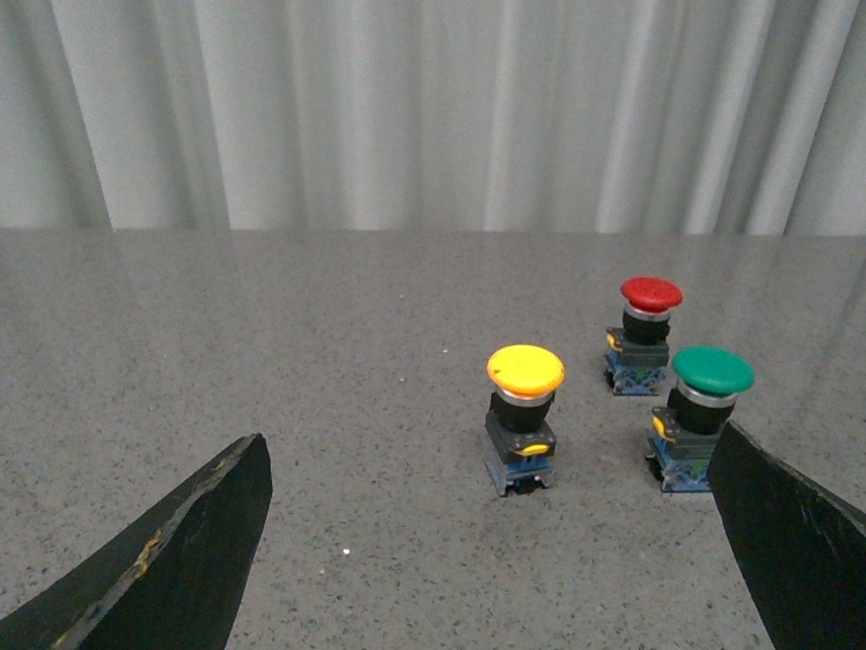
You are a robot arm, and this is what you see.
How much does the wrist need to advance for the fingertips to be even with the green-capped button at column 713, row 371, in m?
Estimated 0.143 m.

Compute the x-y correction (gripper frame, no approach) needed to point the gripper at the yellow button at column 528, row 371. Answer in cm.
The sideways and vertical offset from the gripper's axis to the yellow button at column 528, row 371 is 3.8 cm to the right and 8.0 cm down.

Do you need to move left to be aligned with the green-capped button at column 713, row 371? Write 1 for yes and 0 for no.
0

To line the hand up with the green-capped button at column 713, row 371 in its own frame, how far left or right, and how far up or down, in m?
It's 0.130 m to the right and 0.080 m down in the gripper's frame.

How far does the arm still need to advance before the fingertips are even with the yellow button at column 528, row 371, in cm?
Estimated 14.3 cm.

